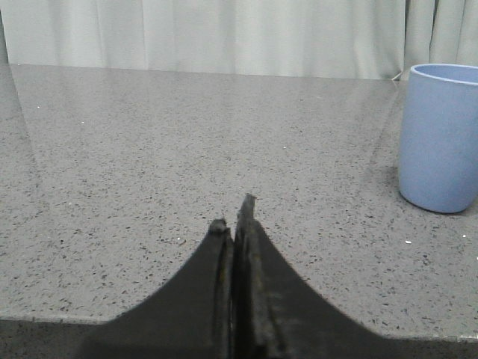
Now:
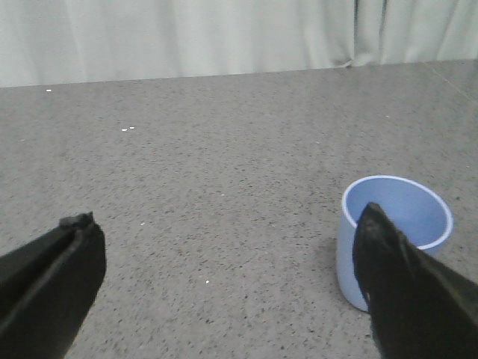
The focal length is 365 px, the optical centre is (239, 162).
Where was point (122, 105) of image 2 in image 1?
[178, 83]
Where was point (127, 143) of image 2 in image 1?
[180, 101]
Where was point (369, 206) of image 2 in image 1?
on the gripper
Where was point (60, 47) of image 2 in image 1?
[131, 34]
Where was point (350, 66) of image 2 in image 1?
[399, 79]
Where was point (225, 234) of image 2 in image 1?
[272, 153]
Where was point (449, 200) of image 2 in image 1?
out of view
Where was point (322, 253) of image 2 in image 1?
[375, 171]
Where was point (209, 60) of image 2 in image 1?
[262, 61]
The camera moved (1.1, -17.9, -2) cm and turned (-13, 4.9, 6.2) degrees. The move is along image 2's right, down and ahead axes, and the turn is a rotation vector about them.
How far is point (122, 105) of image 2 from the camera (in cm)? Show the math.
Same point in image 1: (178, 83)
Lens distortion: small
With the camera's turn undone = (178, 83) rotated by (13, -4.9, -6.2) degrees = (125, -3)
Parallax in y = -3 - 105 = -108 px
Pixels from centre = -3 - 162 = -165 px
Depth = (focal length * move down - pixels from centre * move ahead) / parallax = (365 * (-17.9) - (-165) * (-2)) / (-108) = (-6533.5 - 330) / (-108) = -6863.5 / (-108) = 63.6 cm
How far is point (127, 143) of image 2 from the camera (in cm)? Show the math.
Same point in image 1: (180, 101)
Lens distortion: small
With the camera's turn undone = (180, 101) rotated by (13, -4.9, -6.2) degrees = (131, 18)
Parallax in y = 18 - 143 = -125 px
Pixels from centre = 18 - 162 = -144 px
Depth = (focal length * move down - pixels from centre * move ahead) / parallax = (365 * (-17.9) - (-144) * (-2)) / (-125) = (-6533.5 - 288) / (-125) = -6821.5 / (-125) = 54.6 cm
